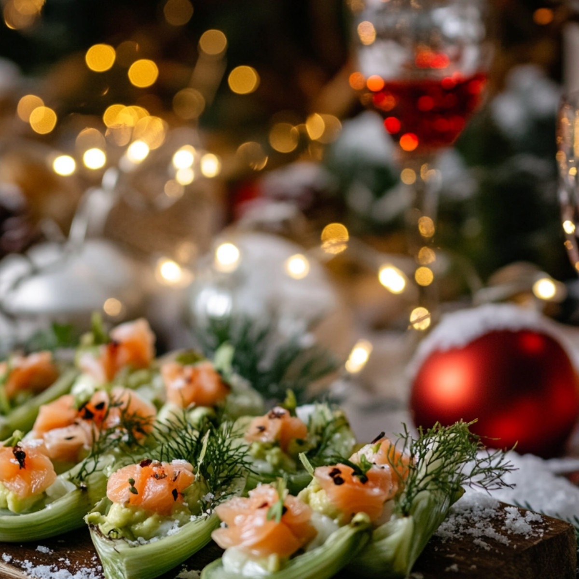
Operator: So how far is the red wine in glass at (x=424, y=108) from the glass stem at (x=422, y=226)?
Robot: approximately 0.067 m
Operator: Let me check the distance from pixel (x=123, y=270) to pixel (x=260, y=252).
Robot: approximately 0.089 m
Operator: How far apart, point to point, are pixel (x=492, y=199) and pixel (x=219, y=456)?
Robot: approximately 0.382 m
Operator: How far into the scene is the red wine in glass at (x=424, y=108), counting from the camera?
Robot: approximately 0.616 m
Operator: distance from camera to pixel (x=492, y=199)?
Robot: approximately 0.782 m
Operator: Give me the depth of the glass stem at (x=422, y=226).
Robot: approximately 0.643 m
